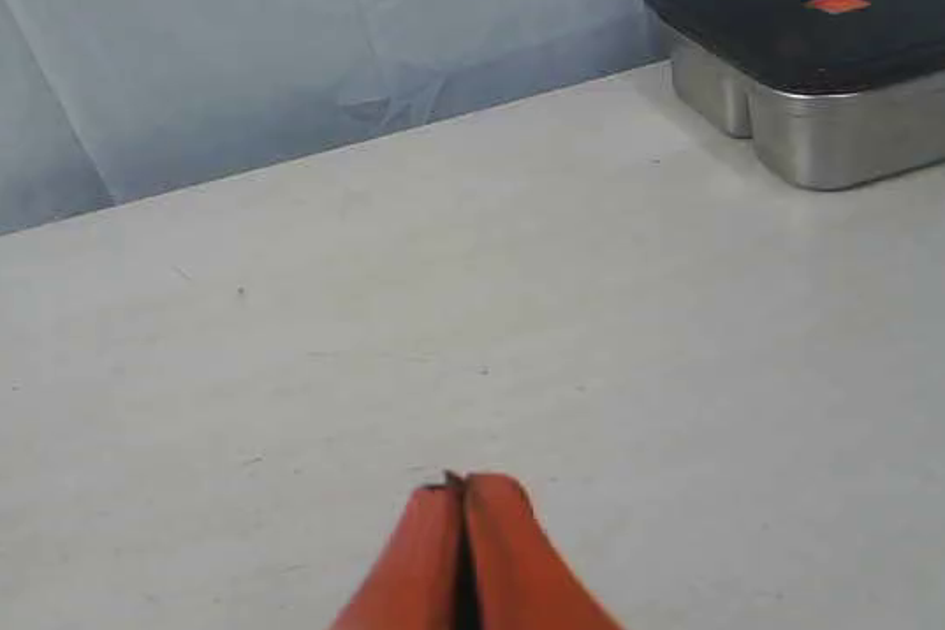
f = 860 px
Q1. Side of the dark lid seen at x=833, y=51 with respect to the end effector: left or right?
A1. right

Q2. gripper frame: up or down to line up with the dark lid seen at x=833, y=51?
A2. up

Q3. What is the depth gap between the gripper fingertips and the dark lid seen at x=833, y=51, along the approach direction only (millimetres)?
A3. 372

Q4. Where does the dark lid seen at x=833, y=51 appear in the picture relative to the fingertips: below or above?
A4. above

